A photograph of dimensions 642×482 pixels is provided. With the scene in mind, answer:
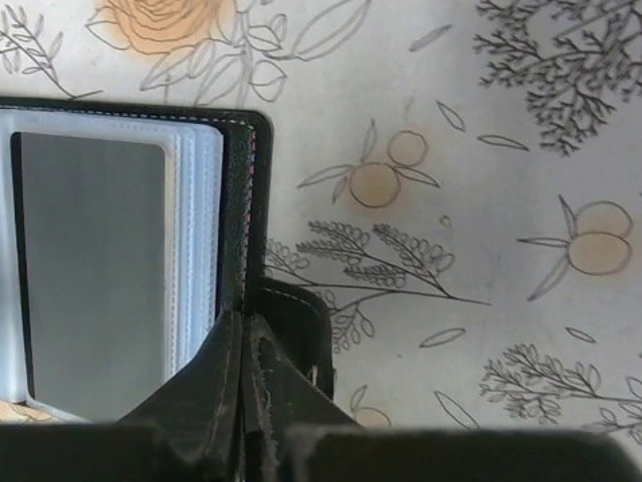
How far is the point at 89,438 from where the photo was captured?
0.031 meters

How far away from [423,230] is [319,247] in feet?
0.083

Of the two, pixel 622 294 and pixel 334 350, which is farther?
pixel 334 350

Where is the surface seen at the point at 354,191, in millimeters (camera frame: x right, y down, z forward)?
(7, -11, 139)

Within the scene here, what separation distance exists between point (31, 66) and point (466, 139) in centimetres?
12.6

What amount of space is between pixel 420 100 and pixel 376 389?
70 mm

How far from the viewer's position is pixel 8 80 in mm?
169

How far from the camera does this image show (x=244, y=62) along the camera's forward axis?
0.466 ft

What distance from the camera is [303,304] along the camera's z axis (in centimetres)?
14.8

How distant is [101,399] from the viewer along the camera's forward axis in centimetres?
17.5

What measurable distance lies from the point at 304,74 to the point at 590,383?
9.2cm

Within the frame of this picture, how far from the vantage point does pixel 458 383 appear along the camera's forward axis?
139 mm

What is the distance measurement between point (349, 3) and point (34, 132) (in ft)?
0.324

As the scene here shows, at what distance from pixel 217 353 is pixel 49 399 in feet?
0.354

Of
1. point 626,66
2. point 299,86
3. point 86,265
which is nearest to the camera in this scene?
point 626,66

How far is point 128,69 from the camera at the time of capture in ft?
0.503

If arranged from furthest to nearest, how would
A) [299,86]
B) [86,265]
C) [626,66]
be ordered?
1. [86,265]
2. [299,86]
3. [626,66]

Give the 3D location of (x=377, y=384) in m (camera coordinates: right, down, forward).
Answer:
(0.013, 0.035, 0.146)

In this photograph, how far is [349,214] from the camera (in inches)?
5.52

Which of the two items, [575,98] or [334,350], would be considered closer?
[575,98]

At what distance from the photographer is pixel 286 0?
0.445 feet

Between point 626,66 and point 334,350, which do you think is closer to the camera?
point 626,66

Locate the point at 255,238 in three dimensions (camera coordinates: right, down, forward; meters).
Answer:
(-0.017, 0.000, 0.148)
